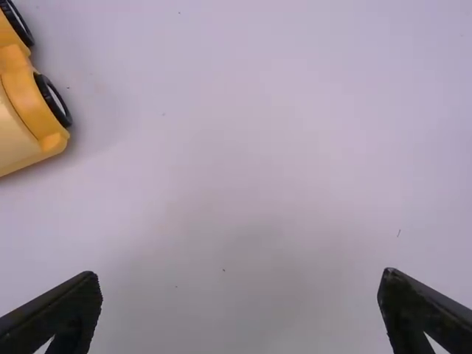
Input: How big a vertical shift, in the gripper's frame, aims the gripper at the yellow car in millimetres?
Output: up 43 millimeters
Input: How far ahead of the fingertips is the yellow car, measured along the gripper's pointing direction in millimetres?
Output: approx. 58 millimeters
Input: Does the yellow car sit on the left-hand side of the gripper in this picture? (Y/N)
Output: Y
